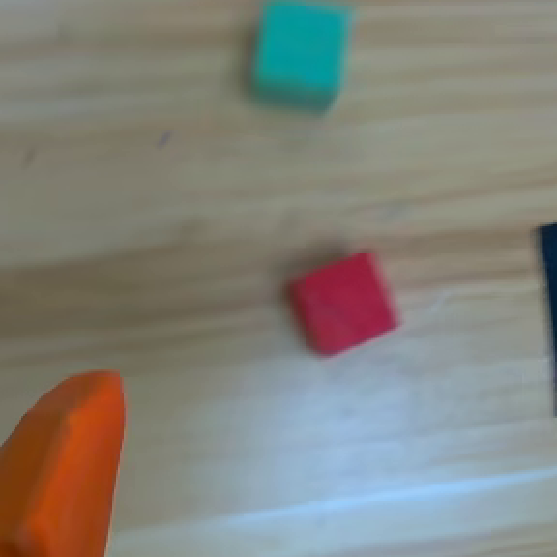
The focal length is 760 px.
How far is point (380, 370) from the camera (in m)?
0.398
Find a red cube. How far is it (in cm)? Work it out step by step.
Position in the image: (341, 302)
Endpoints: (300, 322), (384, 288)
Size in pixels = √((384 - 300)² + (322 - 288)²) = 91 px
Physical size ≈ 4.2 cm
Distance from the camera = focal length × physical size / size in pixels = 760 × 4.2 / 91 = 35.1 cm
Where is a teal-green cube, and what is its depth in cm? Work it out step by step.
Position in the image: (302, 37)
Endpoints: (259, 45), (342, 60)
Size in pixels = √((342 - 259)² + (60 - 45)²) = 84 px
Physical size ≈ 3.9 cm
Distance from the camera = focal length × physical size / size in pixels = 760 × 3.9 / 84 = 35.3 cm
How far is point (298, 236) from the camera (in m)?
0.391
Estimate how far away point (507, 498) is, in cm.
40.9
